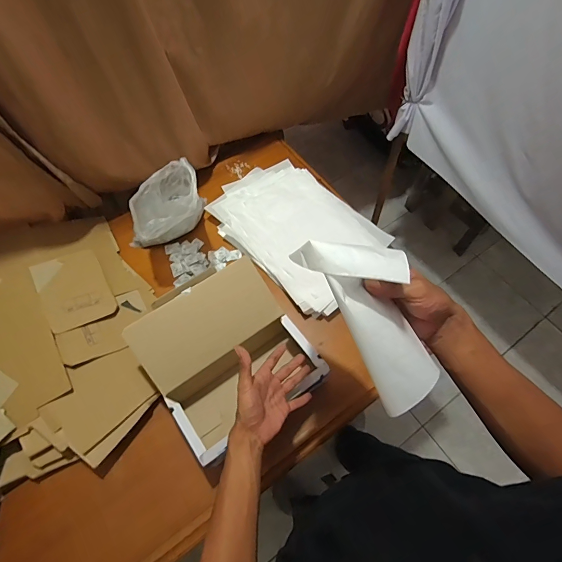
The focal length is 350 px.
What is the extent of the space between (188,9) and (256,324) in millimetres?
614

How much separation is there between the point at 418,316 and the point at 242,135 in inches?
33.52

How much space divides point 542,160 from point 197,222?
0.851m

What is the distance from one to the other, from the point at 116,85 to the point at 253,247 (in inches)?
17.24

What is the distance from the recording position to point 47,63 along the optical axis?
0.591 m

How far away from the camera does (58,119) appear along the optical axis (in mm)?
677

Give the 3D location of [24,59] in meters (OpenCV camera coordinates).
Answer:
(-0.412, -0.355, 0.565)

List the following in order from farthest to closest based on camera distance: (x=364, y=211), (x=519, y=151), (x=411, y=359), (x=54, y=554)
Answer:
(x=364, y=211) > (x=519, y=151) > (x=54, y=554) > (x=411, y=359)

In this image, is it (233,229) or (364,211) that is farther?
(364,211)

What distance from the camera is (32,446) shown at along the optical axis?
657mm

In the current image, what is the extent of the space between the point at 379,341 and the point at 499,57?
839 millimetres

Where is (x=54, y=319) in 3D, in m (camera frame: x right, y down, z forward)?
(-0.475, 0.081, 0.741)

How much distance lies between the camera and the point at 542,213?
910 millimetres

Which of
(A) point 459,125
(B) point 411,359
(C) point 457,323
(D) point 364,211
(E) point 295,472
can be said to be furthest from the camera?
(D) point 364,211

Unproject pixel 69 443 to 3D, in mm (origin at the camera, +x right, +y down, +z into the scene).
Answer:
(-395, 303, 659)

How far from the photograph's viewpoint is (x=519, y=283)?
5.427ft

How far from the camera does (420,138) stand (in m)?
1.050

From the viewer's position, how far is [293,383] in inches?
23.52

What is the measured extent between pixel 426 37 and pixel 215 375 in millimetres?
922

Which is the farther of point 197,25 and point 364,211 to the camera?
point 364,211

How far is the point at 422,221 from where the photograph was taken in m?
1.809

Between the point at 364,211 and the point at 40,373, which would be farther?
the point at 364,211

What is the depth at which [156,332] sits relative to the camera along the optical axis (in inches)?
25.67
